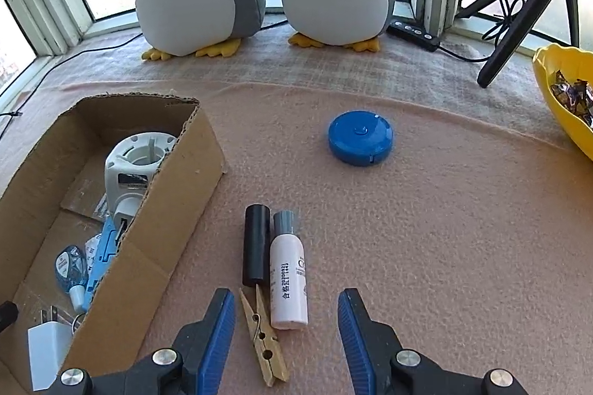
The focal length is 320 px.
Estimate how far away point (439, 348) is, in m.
0.15
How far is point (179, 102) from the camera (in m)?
0.20
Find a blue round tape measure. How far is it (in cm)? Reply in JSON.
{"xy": [360, 136], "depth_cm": 22.6}
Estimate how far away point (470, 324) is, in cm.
15.8
